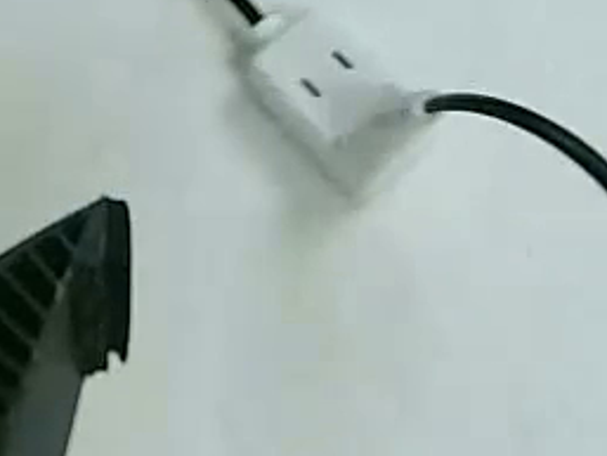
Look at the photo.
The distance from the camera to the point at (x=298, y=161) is 309 mm.
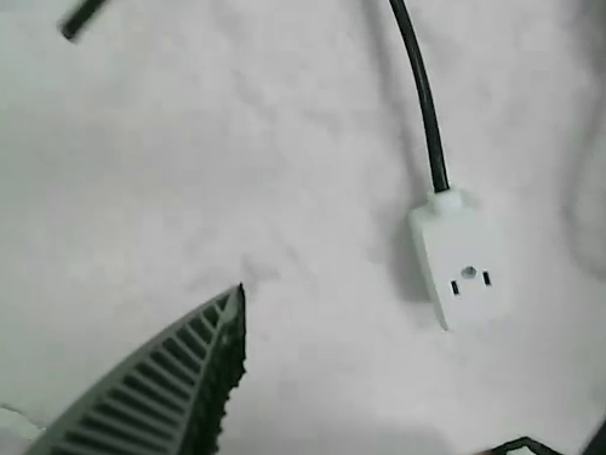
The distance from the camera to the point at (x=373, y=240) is 222 mm.
